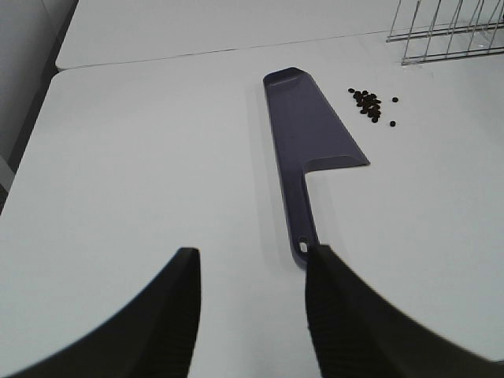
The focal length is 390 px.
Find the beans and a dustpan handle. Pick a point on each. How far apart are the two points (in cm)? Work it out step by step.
Beans: at (368, 103), depth ≈ 44.6 cm
Dustpan handle: at (303, 228), depth ≈ 34.8 cm
Offset across the image ≈ 15.6 cm
Depth offset = 44.6 − 34.8 = 9.8 cm
Straight-line distance = √(offset across the image² + depth offset²) = √(15.6² + 9.8²) = 18.4 cm
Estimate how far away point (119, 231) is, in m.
0.365
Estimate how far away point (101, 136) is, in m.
0.447
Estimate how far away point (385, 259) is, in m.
0.326
